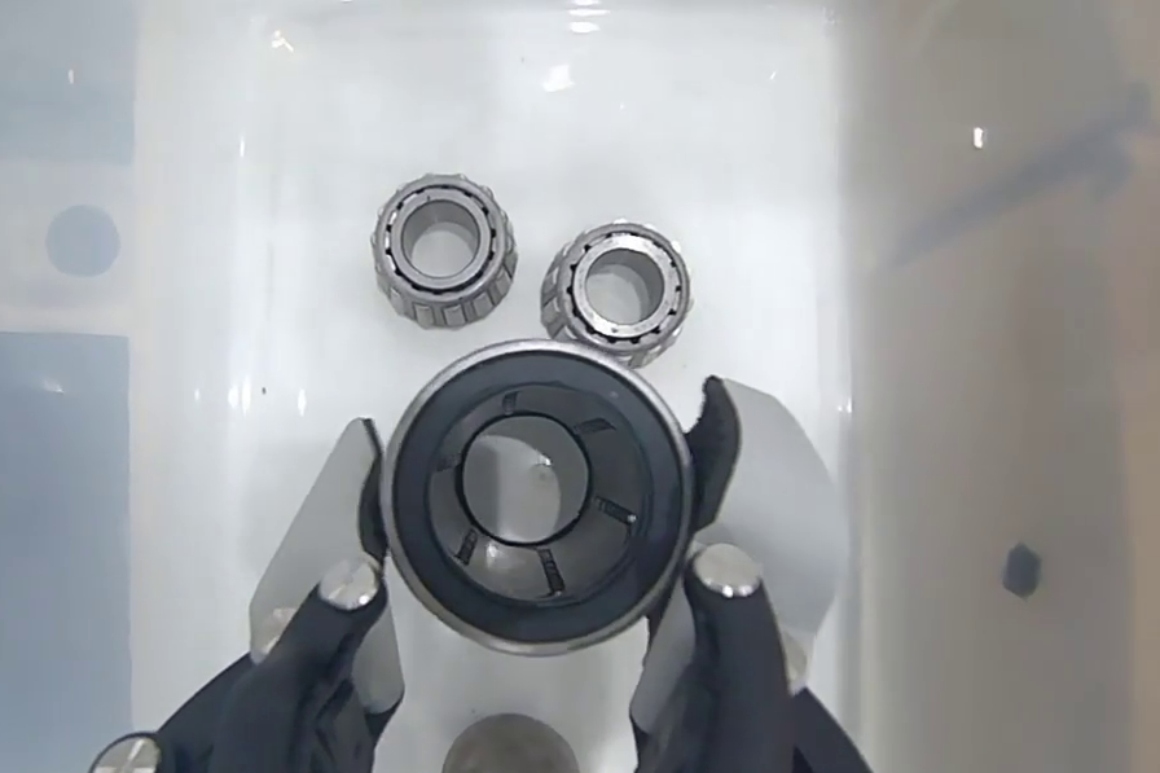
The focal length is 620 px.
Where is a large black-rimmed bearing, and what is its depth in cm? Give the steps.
Pixel: (517, 574)
Edges: (383, 497), (690, 497)
Apparent size = 690 - 383 = 307 px
Actual size ≈ 5.2 cm
Depth = focal length × actual size / apparent size = 620 × 5.2 / 307 = 10.5 cm
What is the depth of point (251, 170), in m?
0.172
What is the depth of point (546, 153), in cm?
17.0
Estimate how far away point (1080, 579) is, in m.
0.104
